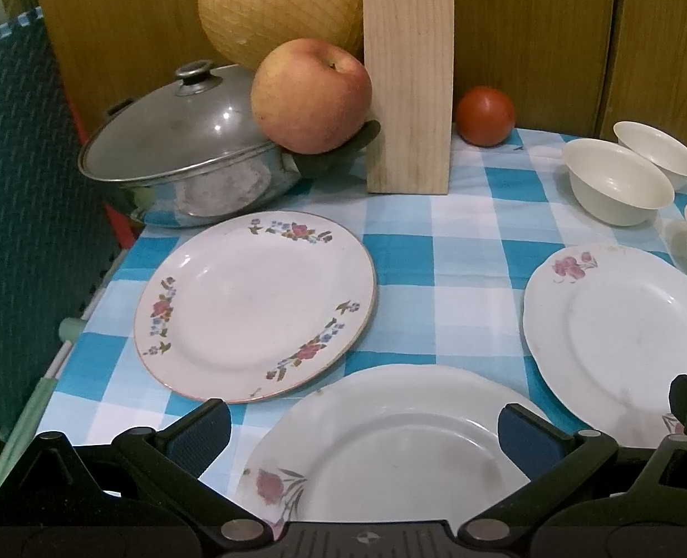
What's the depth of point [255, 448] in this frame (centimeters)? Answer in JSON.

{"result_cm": 20.0}

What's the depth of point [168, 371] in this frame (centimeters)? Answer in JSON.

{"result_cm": 24.0}

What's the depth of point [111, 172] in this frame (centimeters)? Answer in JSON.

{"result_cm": 34.0}

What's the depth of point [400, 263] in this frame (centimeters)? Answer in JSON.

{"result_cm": 30.5}

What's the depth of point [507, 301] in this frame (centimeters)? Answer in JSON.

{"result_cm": 27.1}

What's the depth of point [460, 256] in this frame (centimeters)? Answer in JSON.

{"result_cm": 30.6}

